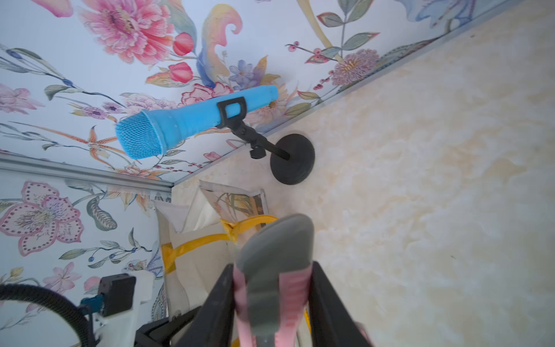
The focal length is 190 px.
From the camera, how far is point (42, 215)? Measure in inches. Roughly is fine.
19 in.

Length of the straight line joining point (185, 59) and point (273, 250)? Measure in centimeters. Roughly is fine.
34 cm.

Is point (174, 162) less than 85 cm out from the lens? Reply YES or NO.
YES.

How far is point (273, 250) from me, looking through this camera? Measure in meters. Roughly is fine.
0.08 m.

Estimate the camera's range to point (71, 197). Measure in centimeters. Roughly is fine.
53 cm.

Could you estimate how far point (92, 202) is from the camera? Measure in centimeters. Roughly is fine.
57 cm.

